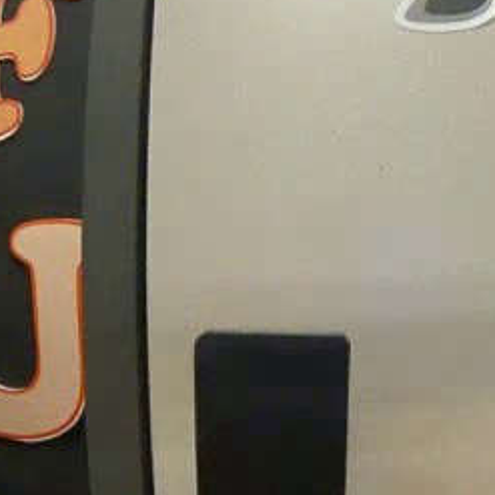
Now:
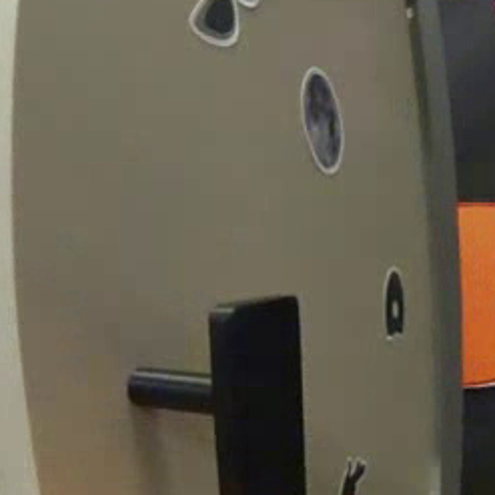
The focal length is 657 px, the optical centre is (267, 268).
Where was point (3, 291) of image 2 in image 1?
moved
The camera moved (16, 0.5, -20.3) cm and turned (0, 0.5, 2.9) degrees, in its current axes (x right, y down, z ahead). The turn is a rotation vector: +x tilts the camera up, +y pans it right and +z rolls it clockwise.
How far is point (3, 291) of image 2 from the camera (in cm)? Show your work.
In image 1: it moved, so can't triangulate
Depth by eye ≈ 11.9 cm
